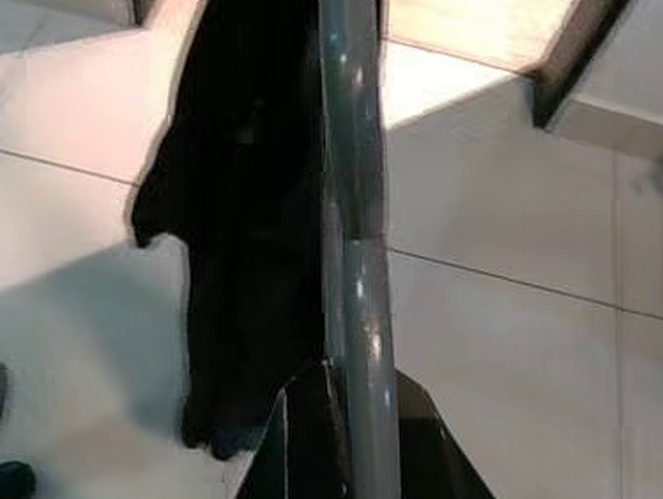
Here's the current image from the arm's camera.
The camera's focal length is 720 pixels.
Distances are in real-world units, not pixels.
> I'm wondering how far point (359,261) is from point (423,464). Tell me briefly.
2.5 centimetres or so.
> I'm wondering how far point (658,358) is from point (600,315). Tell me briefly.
9.7 centimetres or so.
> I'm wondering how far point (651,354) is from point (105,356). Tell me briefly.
77.5 centimetres or so.
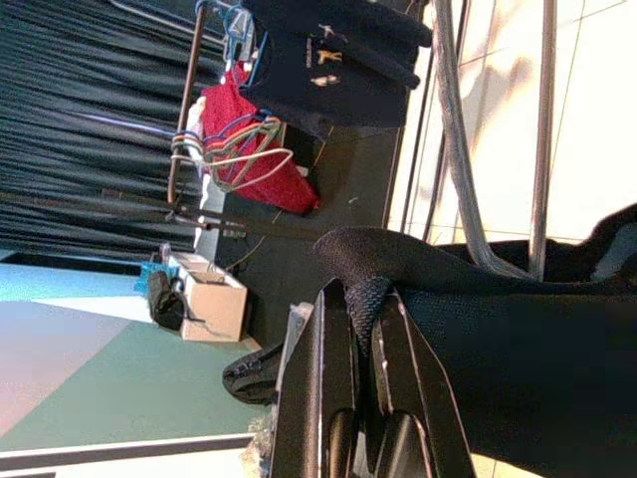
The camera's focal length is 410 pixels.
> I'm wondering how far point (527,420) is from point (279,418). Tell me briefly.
7.3 centimetres or so.
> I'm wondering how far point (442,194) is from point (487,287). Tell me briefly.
104.8 centimetres or so.
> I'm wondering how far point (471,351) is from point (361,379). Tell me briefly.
3.9 centimetres or so.
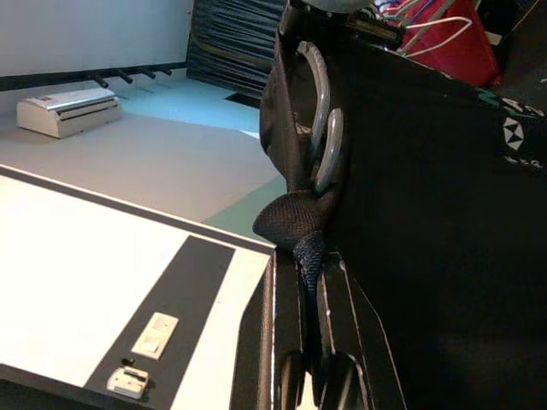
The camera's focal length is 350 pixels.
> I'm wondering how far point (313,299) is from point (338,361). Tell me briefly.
1.5 centimetres or so.
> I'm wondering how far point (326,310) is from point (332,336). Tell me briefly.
0.6 centimetres or so.
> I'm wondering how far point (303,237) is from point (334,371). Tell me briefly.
3.3 centimetres or so.
